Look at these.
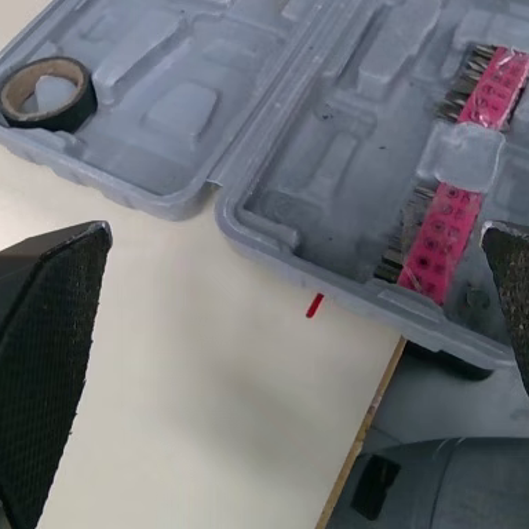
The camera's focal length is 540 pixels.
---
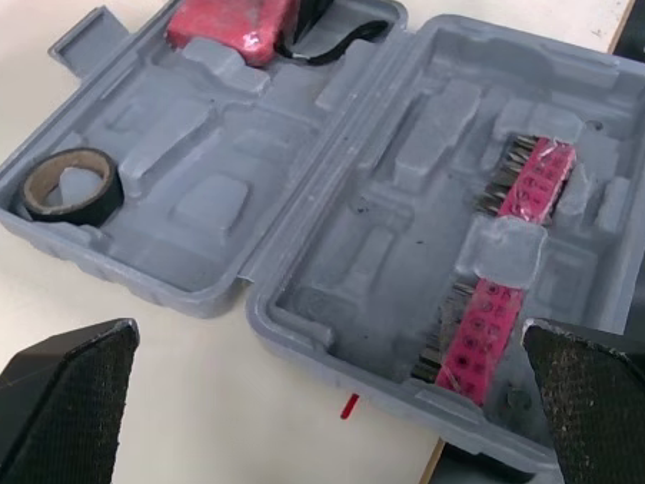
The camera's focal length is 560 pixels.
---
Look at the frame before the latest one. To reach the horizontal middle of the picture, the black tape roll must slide right.
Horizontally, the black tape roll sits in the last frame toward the left.
